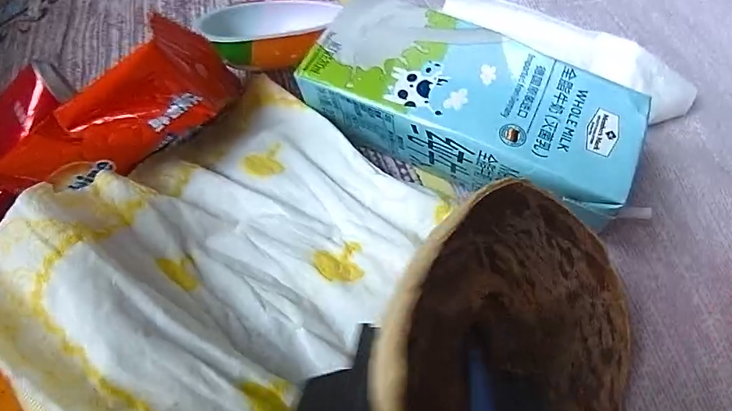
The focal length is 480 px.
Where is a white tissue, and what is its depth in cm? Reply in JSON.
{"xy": [588, 49], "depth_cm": 19.2}
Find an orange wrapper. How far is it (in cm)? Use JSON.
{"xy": [134, 112], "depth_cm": 13.6}
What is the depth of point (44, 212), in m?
0.101
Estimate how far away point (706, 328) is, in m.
0.158
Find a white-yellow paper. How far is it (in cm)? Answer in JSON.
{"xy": [181, 276], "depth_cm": 12.6}
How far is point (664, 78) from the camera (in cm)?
18.9
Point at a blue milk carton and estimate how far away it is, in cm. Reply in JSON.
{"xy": [494, 119], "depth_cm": 15.2}
